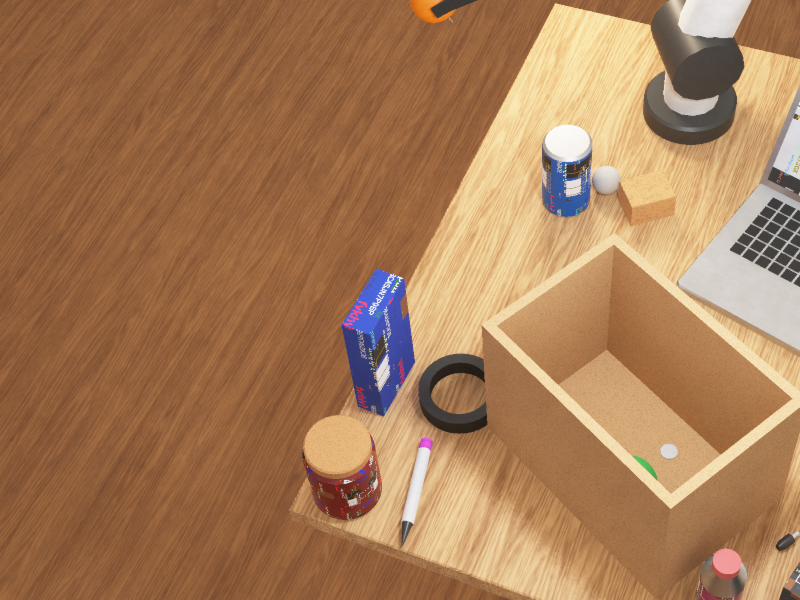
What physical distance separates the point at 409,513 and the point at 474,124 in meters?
1.595

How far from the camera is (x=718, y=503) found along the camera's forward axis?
151.0 centimetres

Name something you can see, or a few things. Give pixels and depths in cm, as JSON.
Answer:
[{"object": "marker", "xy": [415, 487], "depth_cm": 168.8}, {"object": "can", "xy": [566, 170], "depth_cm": 185.2}]

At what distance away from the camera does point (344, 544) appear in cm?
253.7

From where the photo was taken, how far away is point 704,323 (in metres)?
1.549

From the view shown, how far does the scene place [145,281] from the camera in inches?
115.45

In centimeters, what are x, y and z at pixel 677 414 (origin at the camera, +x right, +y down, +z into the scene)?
(34.2, 14.1, 173.1)

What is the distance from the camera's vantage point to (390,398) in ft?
5.799

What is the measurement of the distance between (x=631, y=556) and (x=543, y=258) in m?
0.470

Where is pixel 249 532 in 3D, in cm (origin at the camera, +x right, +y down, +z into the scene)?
(-27.5, 42.5, 256.7)

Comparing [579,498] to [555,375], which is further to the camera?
[555,375]

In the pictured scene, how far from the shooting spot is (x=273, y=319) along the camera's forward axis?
2.847 m

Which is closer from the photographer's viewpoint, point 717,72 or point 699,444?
point 699,444

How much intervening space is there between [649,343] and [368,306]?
13.47 inches

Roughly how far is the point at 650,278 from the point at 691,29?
0.446 metres

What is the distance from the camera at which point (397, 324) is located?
1.700 m

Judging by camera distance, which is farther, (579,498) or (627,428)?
(627,428)

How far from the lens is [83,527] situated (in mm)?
2601
